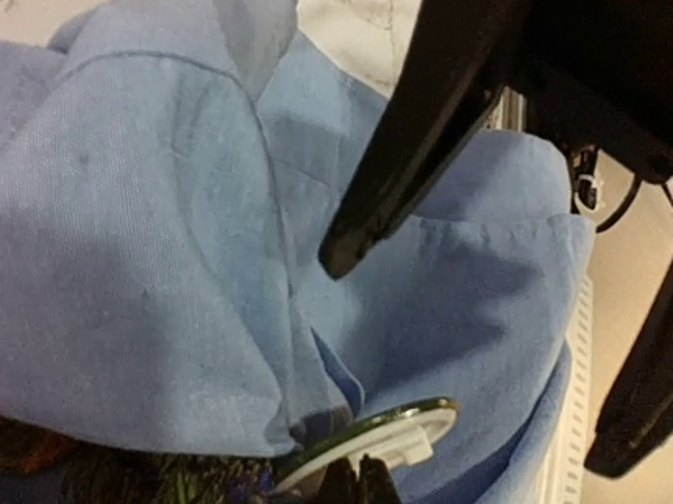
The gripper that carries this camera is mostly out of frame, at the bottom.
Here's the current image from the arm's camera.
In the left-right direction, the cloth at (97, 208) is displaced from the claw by 0.04 m left.
